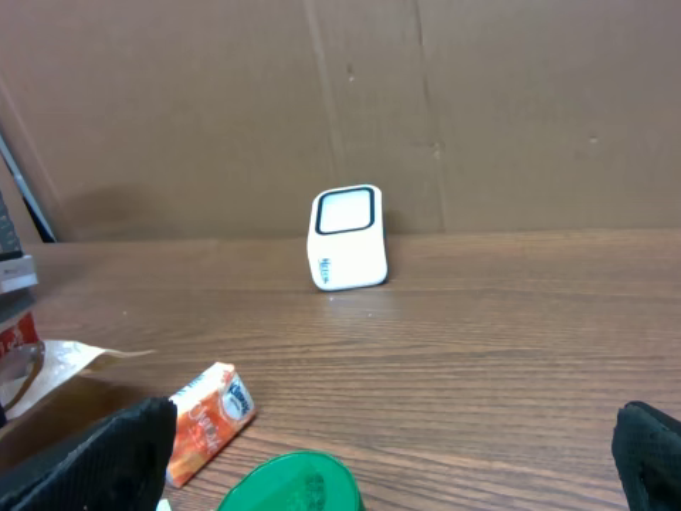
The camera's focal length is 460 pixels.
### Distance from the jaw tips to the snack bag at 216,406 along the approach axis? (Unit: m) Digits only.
0.187

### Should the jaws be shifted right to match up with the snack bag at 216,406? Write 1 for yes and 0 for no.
0

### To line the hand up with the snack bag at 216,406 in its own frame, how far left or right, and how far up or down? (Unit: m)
0.133 to the left; 0.171 down

